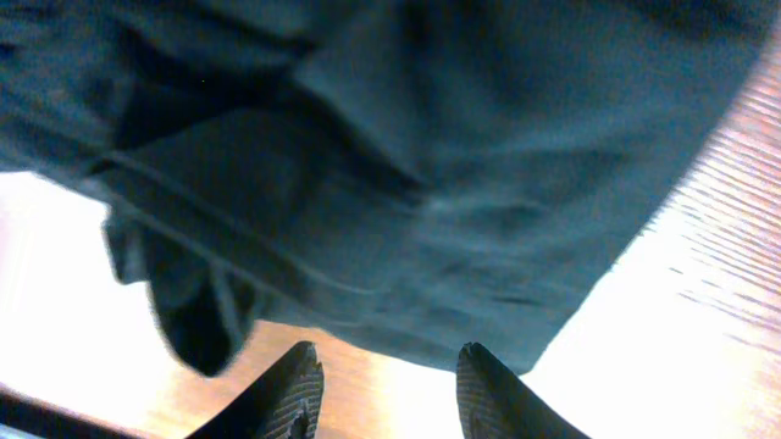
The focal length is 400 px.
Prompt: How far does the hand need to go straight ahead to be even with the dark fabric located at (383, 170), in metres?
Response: 0.031 m.

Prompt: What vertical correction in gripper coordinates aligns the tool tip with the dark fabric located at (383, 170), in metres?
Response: Up: 0.038 m.

